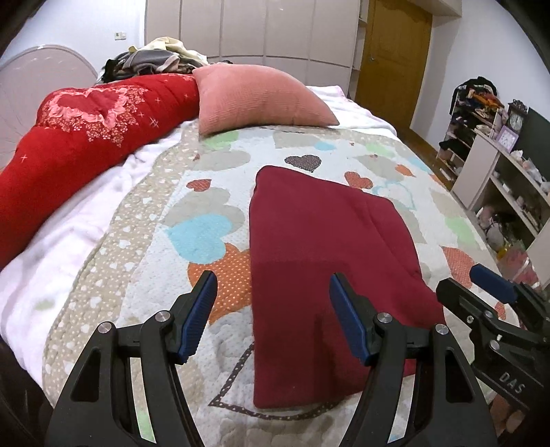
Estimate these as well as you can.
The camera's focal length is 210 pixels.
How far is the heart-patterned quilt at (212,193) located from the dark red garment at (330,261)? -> 23.3 cm
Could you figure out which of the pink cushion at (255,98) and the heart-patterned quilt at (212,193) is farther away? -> The pink cushion
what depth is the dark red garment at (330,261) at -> 18.5 cm
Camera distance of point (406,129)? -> 252.8 cm
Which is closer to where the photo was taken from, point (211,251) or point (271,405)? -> Point (271,405)
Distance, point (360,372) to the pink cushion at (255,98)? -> 57.1 cm
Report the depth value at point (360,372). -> 11.2 cm
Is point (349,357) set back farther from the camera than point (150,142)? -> No
